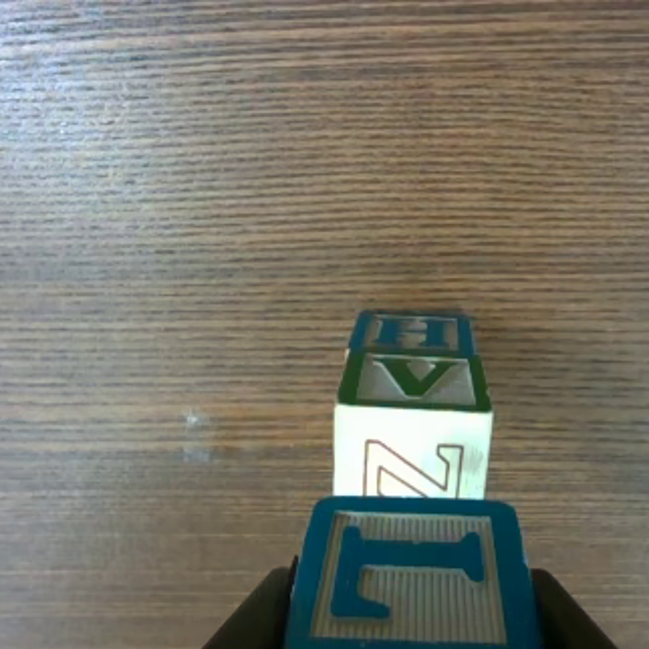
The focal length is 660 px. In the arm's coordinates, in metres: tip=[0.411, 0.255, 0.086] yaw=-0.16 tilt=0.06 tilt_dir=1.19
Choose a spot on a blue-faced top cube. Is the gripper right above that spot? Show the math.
Blue-faced top cube: pixel (426, 333)
Where the gripper would land: (411, 479)
Gap right in the image ≈ 0.004 m
Gap up in the image ≈ 0.016 m
Image right, in the arm's axes = (cos(yaw), sin(yaw)) = (cos(-0.16), sin(-0.16)) = (0.987, -0.159)
Image up, in the arm's axes = (-sin(yaw), cos(yaw)) = (0.159, 0.987)
Move = gap right × image right + gap up × image up = 0.004 × (0.987, -0.159) + 0.016 × (0.159, 0.987) = (0.006, 0.015) m
Goal = tip + move = (0.411, 0.255) + (0.006, 0.015) = (0.417, 0.270) m
Distance to move = √(0.006² + 0.015²) = 0.016 m
Lined up (within 0.02 m)? 0.016 < 0.02, so yes
